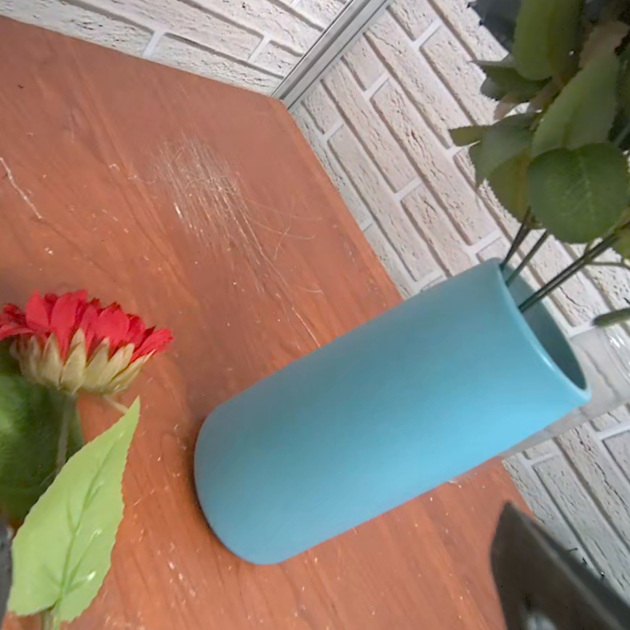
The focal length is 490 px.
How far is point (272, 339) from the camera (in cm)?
44.6
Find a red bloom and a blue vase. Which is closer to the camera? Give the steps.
Red bloom: pixel (80, 345), depth ~ 24.3 cm
Blue vase: pixel (452, 375), depth ~ 21.9 cm
Depths: 21.9 < 24.3
Closer to the camera: blue vase
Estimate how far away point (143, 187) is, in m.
0.440
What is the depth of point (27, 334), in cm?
24.8
